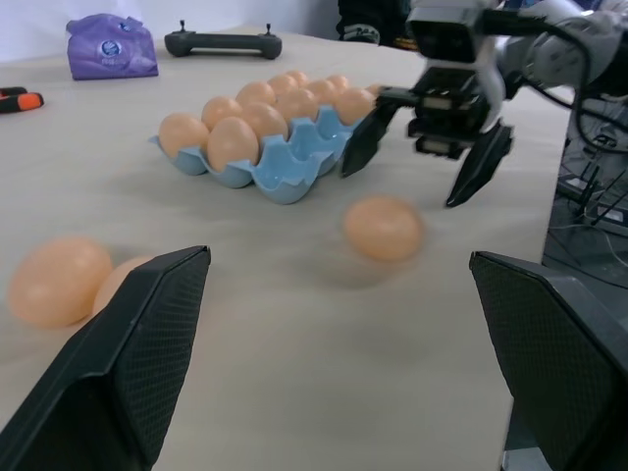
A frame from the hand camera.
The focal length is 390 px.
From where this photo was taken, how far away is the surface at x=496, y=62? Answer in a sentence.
Seen from the camera, the surface at x=496, y=62 lies at a depth of 0.281 m.
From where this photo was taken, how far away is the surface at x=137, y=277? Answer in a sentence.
Seen from the camera, the surface at x=137, y=277 lies at a depth of 0.075 m.
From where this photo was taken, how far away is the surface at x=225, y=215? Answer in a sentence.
Seen from the camera, the surface at x=225, y=215 lies at a depth of 0.274 m.
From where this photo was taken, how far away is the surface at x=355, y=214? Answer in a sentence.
Seen from the camera, the surface at x=355, y=214 lies at a depth of 0.226 m.
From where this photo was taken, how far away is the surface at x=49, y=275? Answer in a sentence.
Seen from the camera, the surface at x=49, y=275 lies at a depth of 0.170 m.
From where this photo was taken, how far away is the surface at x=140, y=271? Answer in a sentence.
Seen from the camera, the surface at x=140, y=271 lies at a depth of 0.077 m.
